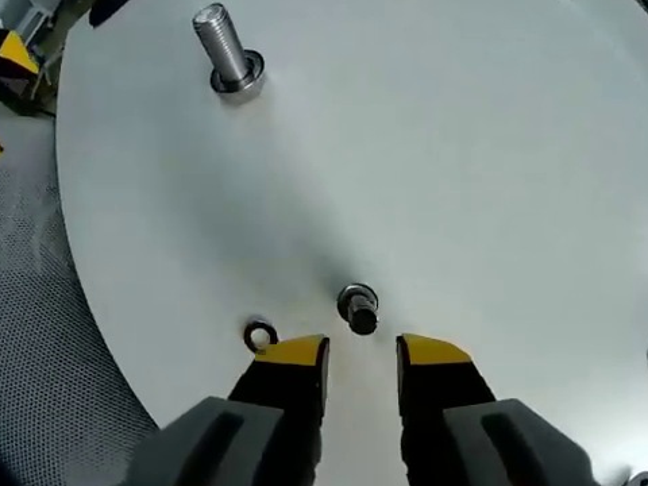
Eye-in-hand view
Input: Estimate the distance from the camera to the white table at (467, 93). Answer in millimetres.
Output: 152
Input: Could you estimate how far the surface at (478, 253) is from the camera (millimetres)?
Output: 141
Input: Who's farther from the camera here, the surface at (560, 296) or the surface at (236, 11)?
Output: surface at (236, 11)
Input: Work out how far the surface at (385, 272) is from the camera's viewpoint. Answer in millimetres.
Output: 144
Input: The surface at (381, 346): less than 300 millimetres from camera? Return a boolean.
Output: true
Input: Camera-to-surface at (166, 367) range (millimetres)?
Output: 148
Input: Less than 300 millimetres from the camera: is that where the surface at (531, 142) is? Return a boolean.
Output: true
